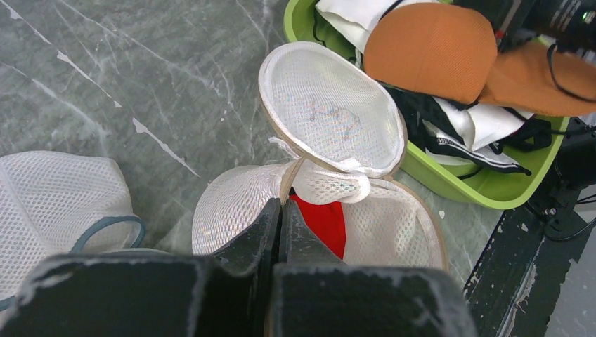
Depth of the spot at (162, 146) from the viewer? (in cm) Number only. 33.9
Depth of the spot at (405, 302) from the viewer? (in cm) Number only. 3.1
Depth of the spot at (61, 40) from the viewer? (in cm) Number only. 34.6
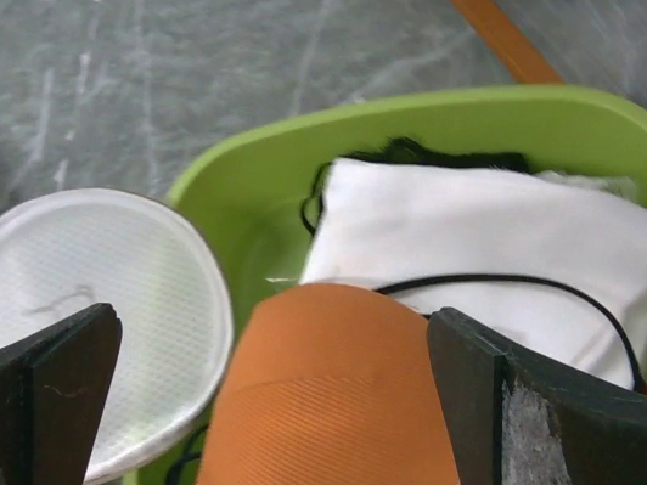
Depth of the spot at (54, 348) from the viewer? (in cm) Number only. 10.6
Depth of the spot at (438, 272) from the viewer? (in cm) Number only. 25.5
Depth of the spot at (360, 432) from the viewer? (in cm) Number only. 20.2
